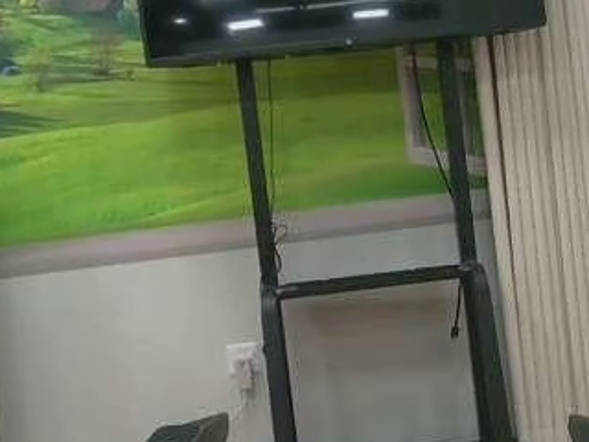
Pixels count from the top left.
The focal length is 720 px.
Is the point at (13, 34) less than 1 m out from the lens?
no

i need the depth for the point at (319, 439)
1.99 m

Find the depth of the point at (39, 354).
1.99 m

In this picture, how far from the camera is the point at (372, 317)?
1.98 m

Taking depth into account, what's the distance between the point at (407, 354) and the point at (319, 439)?
0.34 m

